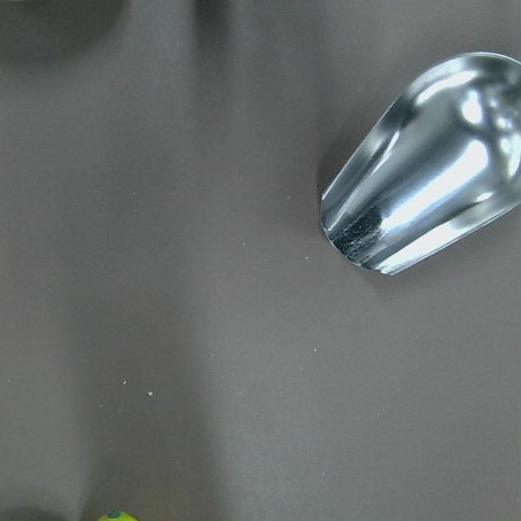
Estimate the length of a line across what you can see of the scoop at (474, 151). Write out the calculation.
Real span: about 10.1 cm
Opposite edges: (427, 70), (509, 212)
Span in pixels = sqrt((509 - 427)^2 + (212 - 70)^2) = 164 px
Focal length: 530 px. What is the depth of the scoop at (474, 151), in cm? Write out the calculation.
Depth = focal length * real span / span in pixels = 530 * 10.1 / 164 = 32.6 cm
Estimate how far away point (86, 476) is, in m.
0.37
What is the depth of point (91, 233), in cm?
36.4
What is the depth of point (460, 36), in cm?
34.5
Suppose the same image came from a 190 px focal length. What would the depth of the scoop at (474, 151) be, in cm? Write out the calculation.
Depth = focal length * real span / span in pixels = 190 * 10.1 / 164 = 11.7 cm
